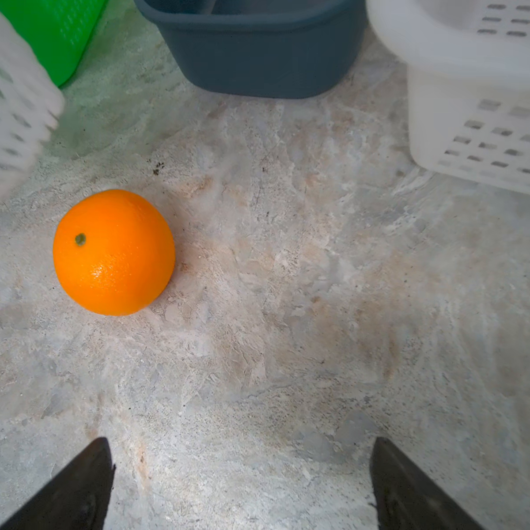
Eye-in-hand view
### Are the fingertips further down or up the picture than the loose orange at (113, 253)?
Down.

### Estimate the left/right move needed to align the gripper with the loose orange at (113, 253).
Left 7.2 cm.

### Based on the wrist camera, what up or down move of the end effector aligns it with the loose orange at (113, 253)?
Up 2.4 cm.

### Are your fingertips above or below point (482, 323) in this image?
Below.

